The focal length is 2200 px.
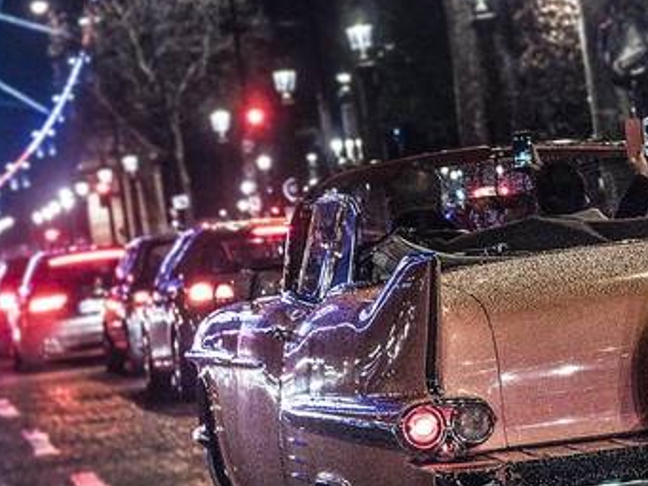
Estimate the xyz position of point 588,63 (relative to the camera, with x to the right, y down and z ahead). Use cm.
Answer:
(369, -251, 3054)

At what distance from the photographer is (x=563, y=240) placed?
6.77 metres

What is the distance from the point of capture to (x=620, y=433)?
239 inches

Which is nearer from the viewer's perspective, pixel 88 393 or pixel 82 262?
pixel 88 393

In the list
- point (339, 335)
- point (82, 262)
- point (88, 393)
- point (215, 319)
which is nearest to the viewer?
point (339, 335)

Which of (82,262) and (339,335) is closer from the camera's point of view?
(339,335)

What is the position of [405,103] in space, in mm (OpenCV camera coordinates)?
(2064, -3527, 55355)

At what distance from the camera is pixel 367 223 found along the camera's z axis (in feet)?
25.9

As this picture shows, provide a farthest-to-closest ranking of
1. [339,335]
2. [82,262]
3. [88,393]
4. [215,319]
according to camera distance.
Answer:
[82,262] > [88,393] > [215,319] > [339,335]

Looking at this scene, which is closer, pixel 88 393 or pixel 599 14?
pixel 88 393

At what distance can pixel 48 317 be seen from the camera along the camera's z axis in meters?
29.0

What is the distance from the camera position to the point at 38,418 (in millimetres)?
20428

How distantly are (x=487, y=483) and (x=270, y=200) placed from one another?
5292cm

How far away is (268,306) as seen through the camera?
8581 mm

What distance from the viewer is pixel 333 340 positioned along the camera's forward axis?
7.01 meters

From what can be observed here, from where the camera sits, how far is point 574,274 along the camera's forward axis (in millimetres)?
6163

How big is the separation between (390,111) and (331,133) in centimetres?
1227

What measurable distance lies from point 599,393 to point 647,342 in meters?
0.20

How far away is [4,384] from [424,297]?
71.2 ft

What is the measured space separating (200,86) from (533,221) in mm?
67132

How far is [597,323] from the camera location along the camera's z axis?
6.07m

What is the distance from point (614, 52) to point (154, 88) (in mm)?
48659

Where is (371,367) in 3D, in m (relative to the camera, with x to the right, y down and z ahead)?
(0.14, 0.36, 6.44)
